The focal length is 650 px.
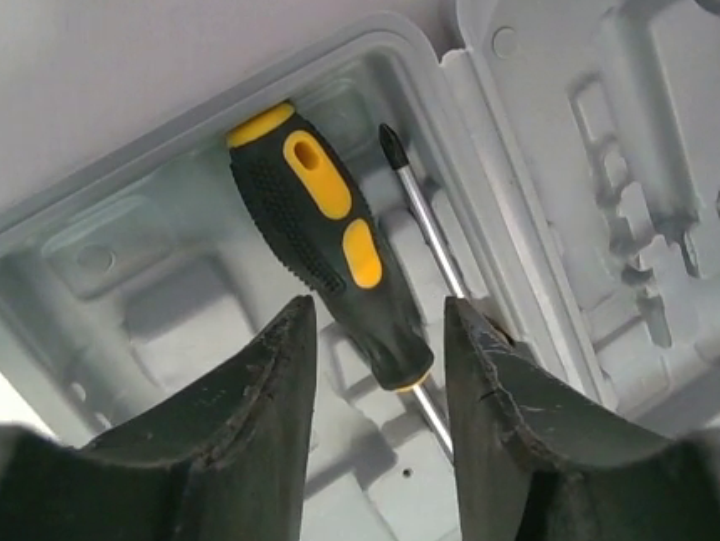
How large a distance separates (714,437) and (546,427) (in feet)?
0.14

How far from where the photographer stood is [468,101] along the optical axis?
0.16m

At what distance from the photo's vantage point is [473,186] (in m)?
0.17

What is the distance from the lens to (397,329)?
0.18 metres

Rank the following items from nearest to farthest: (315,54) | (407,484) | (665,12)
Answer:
(315,54), (665,12), (407,484)

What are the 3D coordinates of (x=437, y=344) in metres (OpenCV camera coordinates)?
(0.023, 0.022, 0.194)

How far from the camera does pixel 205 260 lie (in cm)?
17.3

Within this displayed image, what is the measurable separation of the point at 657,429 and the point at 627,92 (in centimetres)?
12.8

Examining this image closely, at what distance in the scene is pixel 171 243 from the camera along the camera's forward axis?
173 mm

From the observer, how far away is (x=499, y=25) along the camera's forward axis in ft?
0.56

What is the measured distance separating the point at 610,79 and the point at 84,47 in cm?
14.3

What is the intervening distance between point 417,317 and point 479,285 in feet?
0.07

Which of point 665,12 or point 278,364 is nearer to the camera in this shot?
point 278,364

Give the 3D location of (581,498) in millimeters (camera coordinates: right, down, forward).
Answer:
(16, 17, 47)

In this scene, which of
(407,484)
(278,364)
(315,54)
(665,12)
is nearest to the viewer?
(278,364)

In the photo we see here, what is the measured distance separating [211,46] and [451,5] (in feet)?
0.20

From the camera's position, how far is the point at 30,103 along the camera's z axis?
15.1cm

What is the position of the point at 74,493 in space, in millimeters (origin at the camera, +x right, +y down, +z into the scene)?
(-17, 14, 41)

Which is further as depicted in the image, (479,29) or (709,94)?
(709,94)

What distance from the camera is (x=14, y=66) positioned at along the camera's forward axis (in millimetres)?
147

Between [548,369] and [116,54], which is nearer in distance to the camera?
[116,54]

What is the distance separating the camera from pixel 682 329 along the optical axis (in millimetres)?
222

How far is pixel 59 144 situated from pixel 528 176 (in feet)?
0.40
